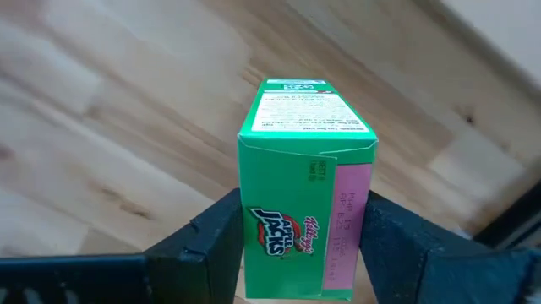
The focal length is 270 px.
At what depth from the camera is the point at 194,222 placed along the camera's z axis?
74mm

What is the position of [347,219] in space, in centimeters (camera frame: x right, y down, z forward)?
(2.5, 2.3, 9.5)

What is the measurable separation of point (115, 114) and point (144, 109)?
25 mm

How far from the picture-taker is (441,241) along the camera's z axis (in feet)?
0.210

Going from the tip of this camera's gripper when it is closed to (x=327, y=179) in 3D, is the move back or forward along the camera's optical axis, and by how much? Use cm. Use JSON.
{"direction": "back", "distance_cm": 2.1}

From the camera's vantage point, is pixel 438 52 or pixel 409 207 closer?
pixel 438 52

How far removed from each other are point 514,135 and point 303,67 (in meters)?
0.179

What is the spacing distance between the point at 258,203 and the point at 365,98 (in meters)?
0.152

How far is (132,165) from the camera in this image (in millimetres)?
237

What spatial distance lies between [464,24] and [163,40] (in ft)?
0.704

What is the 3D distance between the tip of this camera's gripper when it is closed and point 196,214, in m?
0.172

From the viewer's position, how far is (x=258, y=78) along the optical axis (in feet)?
0.683

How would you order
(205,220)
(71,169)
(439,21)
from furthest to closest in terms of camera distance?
(71,169), (439,21), (205,220)

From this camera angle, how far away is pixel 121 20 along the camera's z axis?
0.642 feet

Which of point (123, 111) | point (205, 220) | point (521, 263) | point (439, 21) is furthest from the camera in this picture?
point (123, 111)

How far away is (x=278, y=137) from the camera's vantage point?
8.4 centimetres

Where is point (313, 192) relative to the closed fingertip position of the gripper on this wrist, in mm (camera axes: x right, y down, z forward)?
(2, -6, -19)

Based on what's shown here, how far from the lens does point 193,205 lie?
251 millimetres

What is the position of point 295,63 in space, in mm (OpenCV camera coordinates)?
(15, -66, 204)

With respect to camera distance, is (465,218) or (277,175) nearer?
(277,175)

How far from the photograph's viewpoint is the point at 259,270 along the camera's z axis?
104 millimetres

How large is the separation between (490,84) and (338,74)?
0.115 meters

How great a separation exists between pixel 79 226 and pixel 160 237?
78 mm

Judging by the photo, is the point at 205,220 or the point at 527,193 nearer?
the point at 205,220

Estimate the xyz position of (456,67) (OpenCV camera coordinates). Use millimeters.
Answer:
(134, -63, 201)

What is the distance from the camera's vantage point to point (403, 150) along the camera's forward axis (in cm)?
22.6

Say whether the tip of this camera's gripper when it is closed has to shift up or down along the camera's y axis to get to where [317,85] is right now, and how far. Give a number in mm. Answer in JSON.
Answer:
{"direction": "up", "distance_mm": 57}
